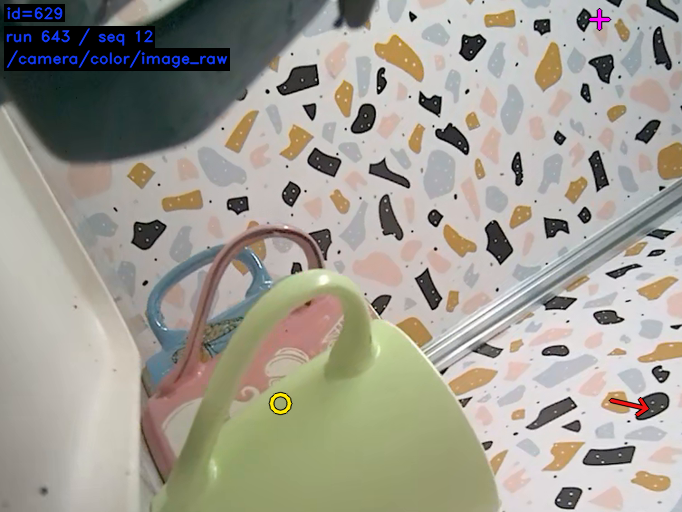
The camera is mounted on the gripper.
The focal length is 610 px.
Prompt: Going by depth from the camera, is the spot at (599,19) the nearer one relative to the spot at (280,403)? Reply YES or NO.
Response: NO

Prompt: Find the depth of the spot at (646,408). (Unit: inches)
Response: Around 23.6 inches

